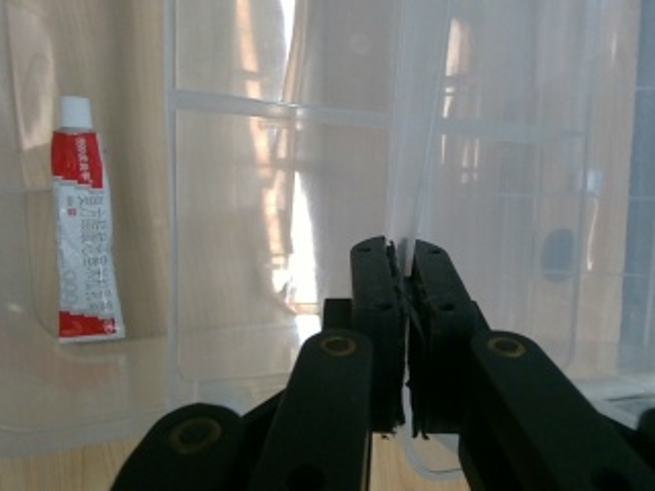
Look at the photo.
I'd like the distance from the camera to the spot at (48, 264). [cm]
~24.8 cm

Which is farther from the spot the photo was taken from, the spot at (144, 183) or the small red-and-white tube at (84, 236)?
the spot at (144, 183)

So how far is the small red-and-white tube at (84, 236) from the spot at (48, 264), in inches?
~1.6 in

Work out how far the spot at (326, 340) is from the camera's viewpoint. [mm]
~73 mm

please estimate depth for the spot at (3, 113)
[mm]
~237 mm

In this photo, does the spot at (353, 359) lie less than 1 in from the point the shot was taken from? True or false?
false

